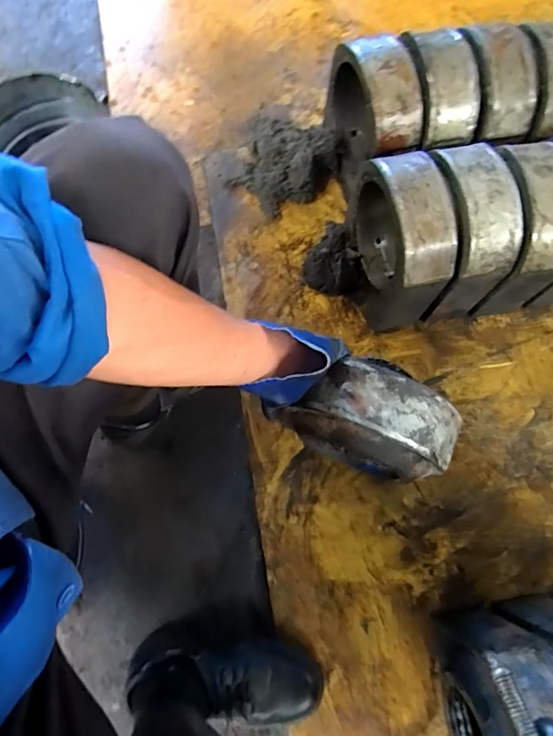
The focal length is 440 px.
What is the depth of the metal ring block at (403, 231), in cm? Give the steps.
Opposite edges: (391, 156), (413, 324)
True size ≈ 28.1 cm
Apparent size = √((413 - 391)² + (324 - 156)²) = 169 px
Distance from the camera = focal length · true size / apparent size = 440 · 28.1 / 169 = 73.2 cm
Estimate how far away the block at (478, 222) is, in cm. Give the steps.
Opposite edges: (475, 144), (466, 314)
True size ≈ 28.4 cm
Apparent size = √((475 - 466)² + (314 - 144)²) = 170 px
Distance from the camera = focal length · true size / apparent size = 440 · 28.4 / 170 = 73.5 cm
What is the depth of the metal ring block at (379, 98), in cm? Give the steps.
Opposite edges: (361, 37), (361, 162)
True size ≈ 22.8 cm
Apparent size = 162 - 37 = 125 px
Distance from the camera = focal length · true size / apparent size = 440 · 22.8 / 125 = 80.3 cm
